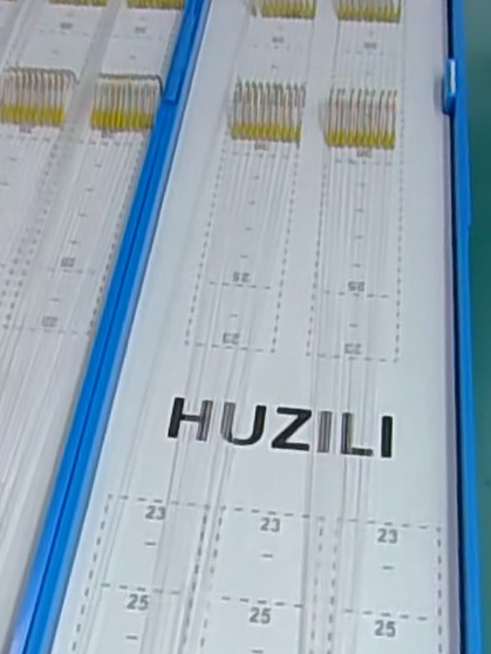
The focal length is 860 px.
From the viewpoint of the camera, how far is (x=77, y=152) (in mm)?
260

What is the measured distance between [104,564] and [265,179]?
0.121 m

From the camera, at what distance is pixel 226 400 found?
0.677 ft

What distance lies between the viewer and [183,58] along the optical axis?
0.889 ft

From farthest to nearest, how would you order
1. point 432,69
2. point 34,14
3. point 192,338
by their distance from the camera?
1. point 34,14
2. point 432,69
3. point 192,338

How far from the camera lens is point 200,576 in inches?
7.11

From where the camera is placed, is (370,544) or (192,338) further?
(192,338)

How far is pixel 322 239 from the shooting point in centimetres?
23.6

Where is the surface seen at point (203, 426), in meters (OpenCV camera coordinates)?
(-0.010, 0.023, 0.203)

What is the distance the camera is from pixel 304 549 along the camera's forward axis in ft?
0.604

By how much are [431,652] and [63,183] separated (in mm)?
162

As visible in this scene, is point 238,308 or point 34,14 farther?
point 34,14

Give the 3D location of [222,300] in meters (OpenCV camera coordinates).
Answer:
(-0.006, -0.007, 0.225)

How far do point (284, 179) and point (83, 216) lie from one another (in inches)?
2.30

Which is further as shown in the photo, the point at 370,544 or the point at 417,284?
the point at 417,284

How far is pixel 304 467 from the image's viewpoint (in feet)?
0.642

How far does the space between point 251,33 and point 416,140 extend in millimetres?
76

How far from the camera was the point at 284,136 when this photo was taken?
0.260 metres

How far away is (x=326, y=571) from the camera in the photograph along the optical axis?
181mm

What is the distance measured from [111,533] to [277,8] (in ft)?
0.630

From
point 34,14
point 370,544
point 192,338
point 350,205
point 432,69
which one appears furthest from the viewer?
point 34,14

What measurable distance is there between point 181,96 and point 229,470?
0.124m

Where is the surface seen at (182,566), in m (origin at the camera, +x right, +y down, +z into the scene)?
(-0.013, 0.051, 0.182)
